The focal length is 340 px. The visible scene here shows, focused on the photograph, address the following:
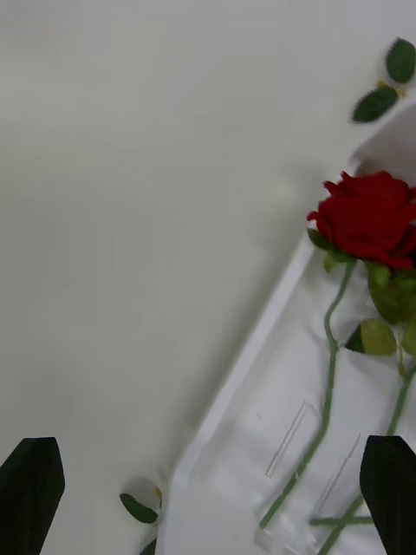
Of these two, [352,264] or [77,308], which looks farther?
[77,308]

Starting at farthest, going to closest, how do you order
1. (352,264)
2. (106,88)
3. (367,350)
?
(106,88), (352,264), (367,350)

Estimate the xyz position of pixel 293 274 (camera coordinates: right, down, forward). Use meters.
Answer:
(0.077, -0.004, 0.293)

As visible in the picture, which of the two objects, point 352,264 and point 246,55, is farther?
point 246,55

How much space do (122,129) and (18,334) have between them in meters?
0.275

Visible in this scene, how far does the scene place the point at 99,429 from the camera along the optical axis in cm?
35.3

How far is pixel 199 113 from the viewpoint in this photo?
0.391m

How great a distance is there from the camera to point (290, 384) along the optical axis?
0.305 meters

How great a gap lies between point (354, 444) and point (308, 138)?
0.296 metres

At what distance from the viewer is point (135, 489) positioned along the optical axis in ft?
1.094

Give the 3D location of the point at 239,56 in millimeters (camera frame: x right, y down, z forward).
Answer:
(42, -258, 392)

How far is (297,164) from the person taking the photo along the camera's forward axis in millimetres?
352

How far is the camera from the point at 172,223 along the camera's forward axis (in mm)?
374

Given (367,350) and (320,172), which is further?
(320,172)

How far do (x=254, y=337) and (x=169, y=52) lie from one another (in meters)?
0.364

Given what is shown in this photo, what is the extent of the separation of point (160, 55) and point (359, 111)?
250 millimetres

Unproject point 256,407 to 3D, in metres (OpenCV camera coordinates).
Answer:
(0.048, 0.117, 0.309)

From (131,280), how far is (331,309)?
0.208m

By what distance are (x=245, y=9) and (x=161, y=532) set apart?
53.1cm

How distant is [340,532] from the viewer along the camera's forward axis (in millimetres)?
274

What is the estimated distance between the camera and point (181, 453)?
1.080 ft

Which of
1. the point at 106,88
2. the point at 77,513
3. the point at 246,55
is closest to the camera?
the point at 77,513

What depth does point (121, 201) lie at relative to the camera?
39.5 centimetres
